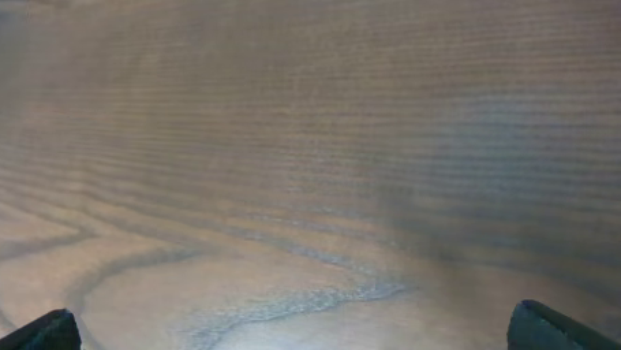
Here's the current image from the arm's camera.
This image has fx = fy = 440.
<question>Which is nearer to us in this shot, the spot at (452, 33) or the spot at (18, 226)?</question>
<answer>The spot at (452, 33).</answer>
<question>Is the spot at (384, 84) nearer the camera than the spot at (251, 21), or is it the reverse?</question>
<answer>The spot at (384, 84).</answer>
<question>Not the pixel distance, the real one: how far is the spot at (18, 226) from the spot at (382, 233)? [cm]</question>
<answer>25.2 centimeters.</answer>
